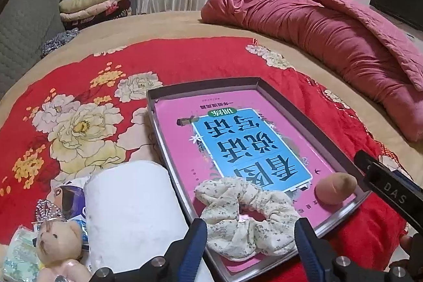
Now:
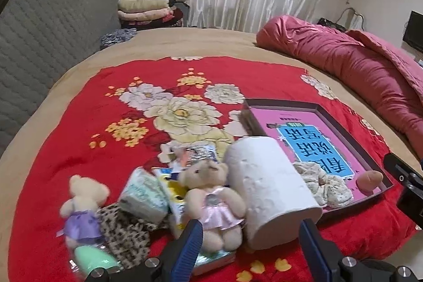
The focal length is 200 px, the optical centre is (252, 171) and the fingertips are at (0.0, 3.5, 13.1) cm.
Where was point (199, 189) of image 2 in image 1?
[47, 269]
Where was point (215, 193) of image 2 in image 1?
[64, 274]
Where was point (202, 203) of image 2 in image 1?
out of view
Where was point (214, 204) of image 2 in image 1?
out of view
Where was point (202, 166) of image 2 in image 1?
[42, 237]
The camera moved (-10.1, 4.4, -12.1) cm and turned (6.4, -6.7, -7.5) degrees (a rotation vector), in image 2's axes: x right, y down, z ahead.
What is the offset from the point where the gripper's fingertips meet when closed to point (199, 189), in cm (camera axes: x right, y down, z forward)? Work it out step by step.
In image 1: (47, 269)
Lens distortion: too large to triangulate
Depth ≈ 20.4 cm
Right of the camera ≈ -5.6 cm
Down from the camera ≈ 1.9 cm
From the fingertips = (right, down, depth) - fingertips = (-5.6, 1.9, 20.4) - (0.0, 3.5, 13.1) = (-5.6, -1.6, 7.3) cm
Would closing now pinch that exact spot? no
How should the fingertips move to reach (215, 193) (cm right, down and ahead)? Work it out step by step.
In image 1: (64, 274)
Lens distortion: too large to triangulate
Depth ≈ 21.0 cm
Right of the camera = (x - centre x) × depth / focal length = (215 - 252) × 21.0 / 200 = -3.9 cm
Down from the camera = (y - centre y) × depth / focal length = (193 - 171) × 21.0 / 200 = 2.3 cm
From the fingertips = (right, down, depth) - fingertips = (-3.9, 2.3, 21.0) - (0.0, 3.5, 13.1) = (-3.9, -1.2, 7.9) cm
Would closing now pinch that exact spot? no
